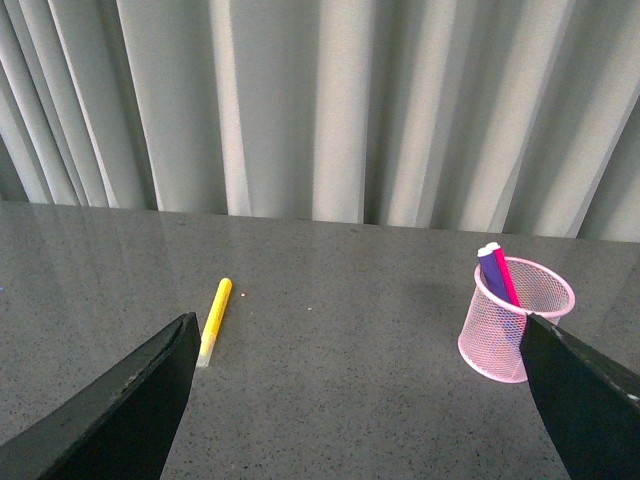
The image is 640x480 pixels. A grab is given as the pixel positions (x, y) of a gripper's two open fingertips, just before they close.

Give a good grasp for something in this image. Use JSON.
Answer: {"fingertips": [[461, 276], [520, 272]]}

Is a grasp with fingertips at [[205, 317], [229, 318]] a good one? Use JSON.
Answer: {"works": true}

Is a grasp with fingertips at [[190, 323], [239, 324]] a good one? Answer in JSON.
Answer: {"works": true}

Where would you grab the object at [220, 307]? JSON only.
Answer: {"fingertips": [[201, 317], [232, 319]]}

